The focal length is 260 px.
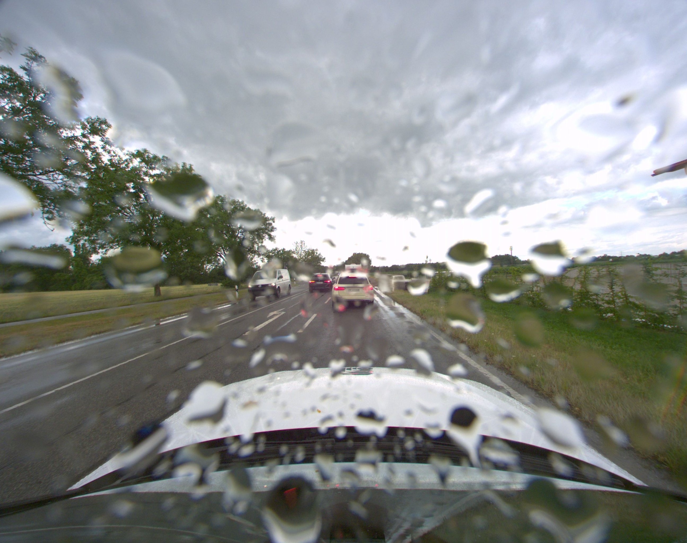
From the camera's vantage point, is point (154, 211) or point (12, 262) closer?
point (154, 211)

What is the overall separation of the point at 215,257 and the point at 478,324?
30.5 m

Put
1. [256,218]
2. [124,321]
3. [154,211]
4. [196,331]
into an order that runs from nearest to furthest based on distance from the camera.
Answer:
[196,331], [124,321], [154,211], [256,218]

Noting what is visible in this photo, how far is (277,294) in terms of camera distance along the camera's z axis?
55.9 ft

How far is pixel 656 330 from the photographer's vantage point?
6119mm

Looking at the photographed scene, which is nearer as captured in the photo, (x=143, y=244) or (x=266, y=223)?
(x=143, y=244)

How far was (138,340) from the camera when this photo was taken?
6.41 meters

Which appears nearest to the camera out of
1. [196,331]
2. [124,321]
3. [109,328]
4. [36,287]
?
[196,331]

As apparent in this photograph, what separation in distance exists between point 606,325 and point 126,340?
12837mm

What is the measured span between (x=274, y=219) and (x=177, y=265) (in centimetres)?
5983

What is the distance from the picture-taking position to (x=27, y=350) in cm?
614

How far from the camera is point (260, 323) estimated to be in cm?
795

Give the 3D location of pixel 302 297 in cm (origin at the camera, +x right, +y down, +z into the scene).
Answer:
(-287, 171, 1594)

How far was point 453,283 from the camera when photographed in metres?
18.8

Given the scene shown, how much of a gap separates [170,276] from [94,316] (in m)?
78.9

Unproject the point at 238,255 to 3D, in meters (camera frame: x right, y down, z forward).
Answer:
(-14.79, -1.91, 34.80)

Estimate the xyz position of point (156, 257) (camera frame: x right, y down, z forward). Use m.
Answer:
(-17.08, -1.14, 22.86)

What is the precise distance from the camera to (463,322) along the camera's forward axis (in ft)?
21.9

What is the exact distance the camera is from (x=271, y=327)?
730 cm

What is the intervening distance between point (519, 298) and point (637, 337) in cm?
524

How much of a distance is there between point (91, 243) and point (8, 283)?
302 ft

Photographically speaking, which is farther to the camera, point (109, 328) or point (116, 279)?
point (116, 279)

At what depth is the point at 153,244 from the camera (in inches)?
759
